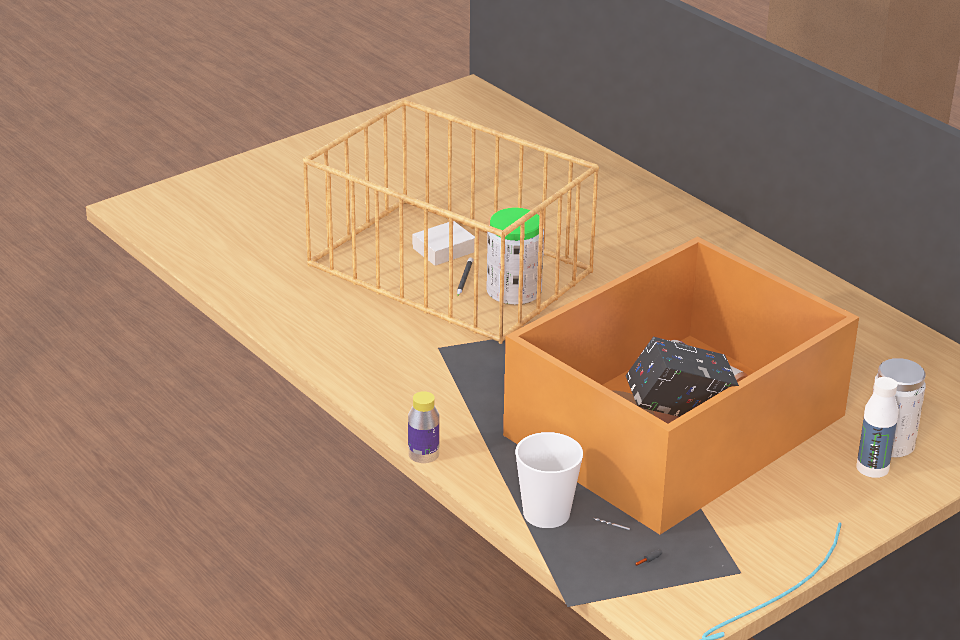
I need the width of the box seen at (677,377). Measure in centimeters. Number only.
Answer: 12
how wide would u say the cup is
Measure in centimeters. Number only.
Answer: 7
From this vantage point, how far off is the box seen at (677,377)? Measure in centimeters. Number only.
Answer: 249
Guess the length of the cup. Measure in centimeters. Number only.
Answer: 13
